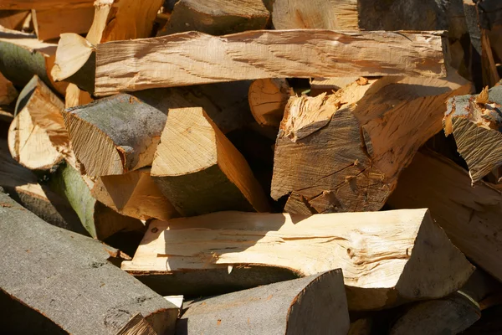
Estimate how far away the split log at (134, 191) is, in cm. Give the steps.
Edge pixels: (92, 181), (178, 216)
True size: about 34.1 cm
Size in the image = sqrt((178 - 92)^2 + (216 - 181)^2) = 93 px
Focal length: about 630 px
Depth = focal length * true size / size in the image = 630 * 34.1 / 93 = 231.0 cm
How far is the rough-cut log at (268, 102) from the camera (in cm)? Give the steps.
Edge pixels: (271, 78), (271, 126)
True size: about 18.7 cm
Size in the image = 126 - 78 = 48 px
Depth = focal length * true size / size in the image = 630 * 18.7 / 48 = 245.4 cm
